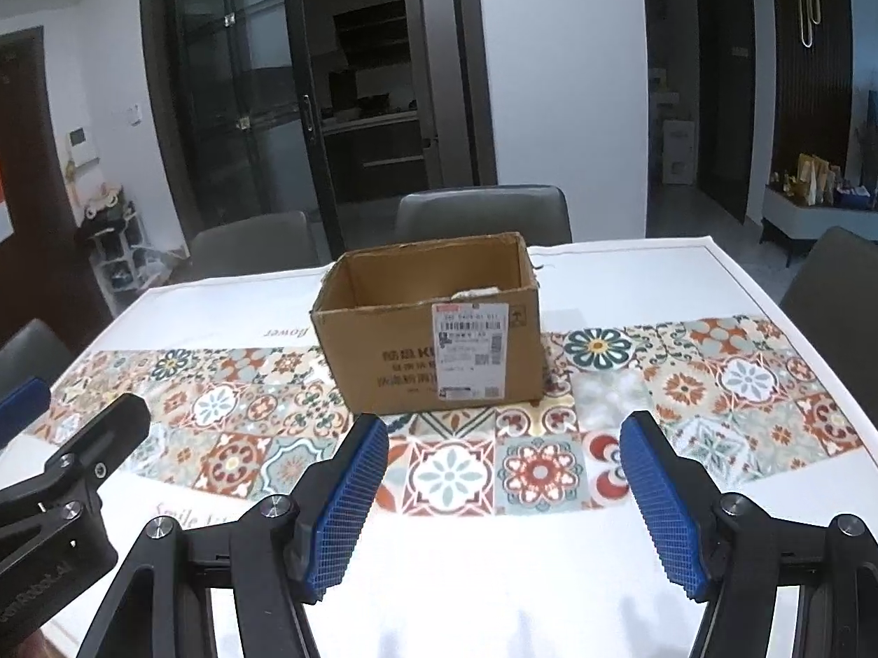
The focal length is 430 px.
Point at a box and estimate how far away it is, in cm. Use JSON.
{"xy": [362, 288], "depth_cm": 55.3}
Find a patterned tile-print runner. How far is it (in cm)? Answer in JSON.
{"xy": [237, 421], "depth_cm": 48.6}
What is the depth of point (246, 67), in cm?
142.1
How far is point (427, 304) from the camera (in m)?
0.409
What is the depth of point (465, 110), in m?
1.548
